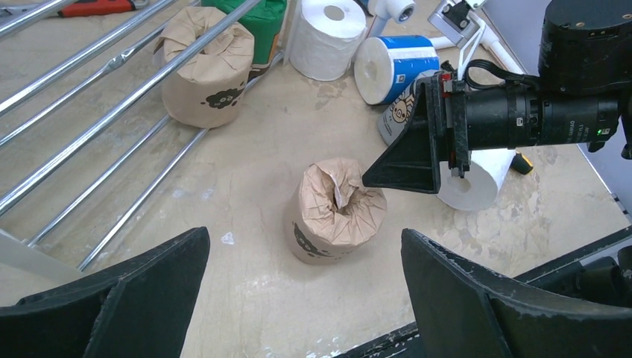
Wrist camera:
From the camera's view, does the green roll located at 261,20 add to the count of things on the gripper's left side?
yes
To back off from the green roll located at 261,20, should the gripper head left or right in the camera's view?
right
